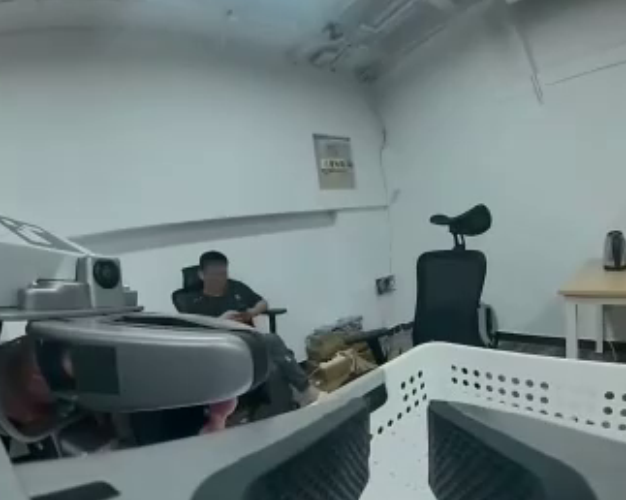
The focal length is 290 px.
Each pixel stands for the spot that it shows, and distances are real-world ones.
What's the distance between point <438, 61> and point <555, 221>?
I get 6.5 feet.

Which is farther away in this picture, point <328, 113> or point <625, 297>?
Point <328, 113> is further.

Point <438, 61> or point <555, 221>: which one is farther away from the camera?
Point <438, 61> sits farther back.

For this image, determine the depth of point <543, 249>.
Somewhere near 6.2 feet.

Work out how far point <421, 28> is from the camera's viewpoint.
The camera is 8.0 feet from point <421, 28>.

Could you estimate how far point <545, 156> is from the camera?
About 5.8 feet from the camera.

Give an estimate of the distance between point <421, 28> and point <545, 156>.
Roughly 6.1 feet.

